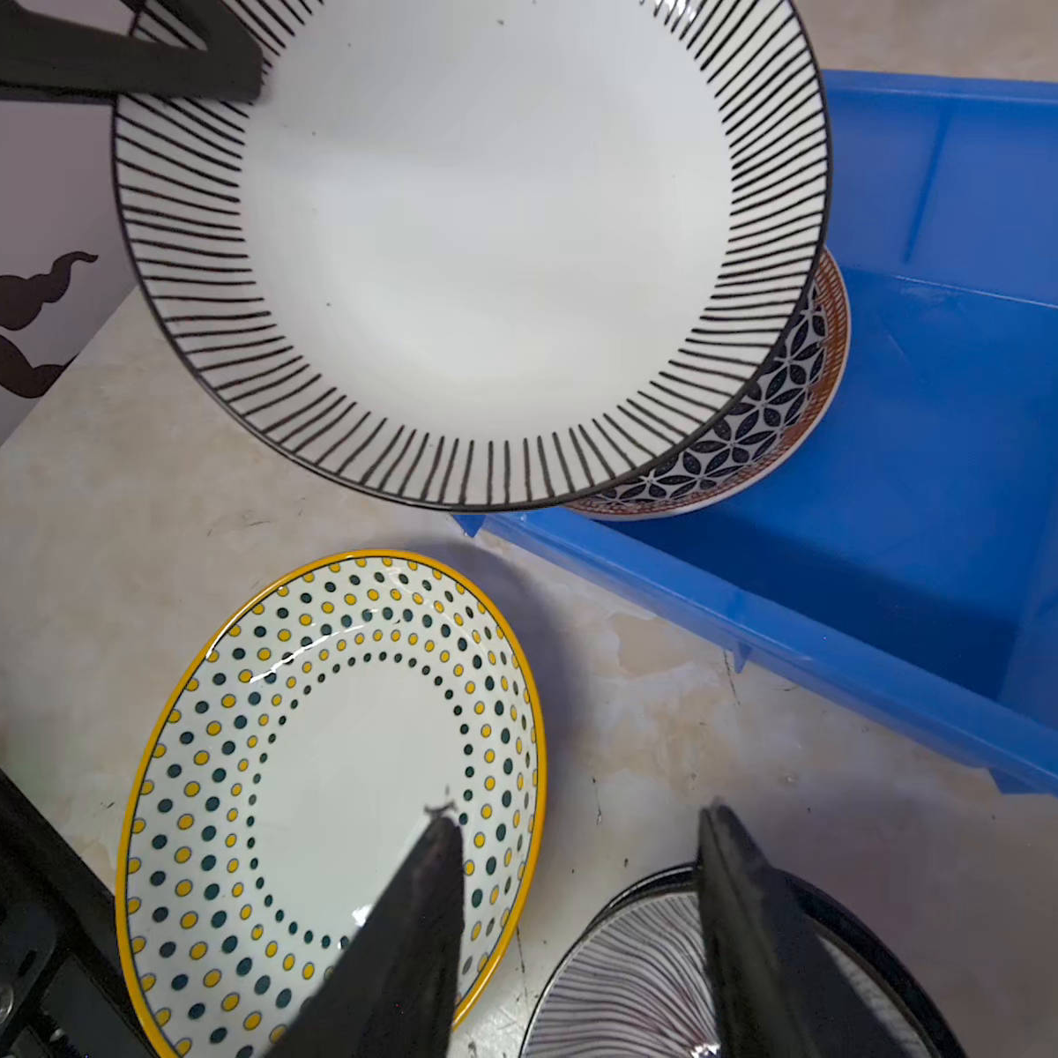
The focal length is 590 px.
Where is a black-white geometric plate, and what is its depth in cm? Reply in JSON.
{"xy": [474, 258], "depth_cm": 19.8}
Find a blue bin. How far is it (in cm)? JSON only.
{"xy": [968, 563], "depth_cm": 25.5}
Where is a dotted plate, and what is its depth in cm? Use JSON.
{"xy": [351, 711], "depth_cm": 30.5}
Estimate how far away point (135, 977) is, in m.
0.241
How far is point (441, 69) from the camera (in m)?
0.200
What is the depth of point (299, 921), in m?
0.265
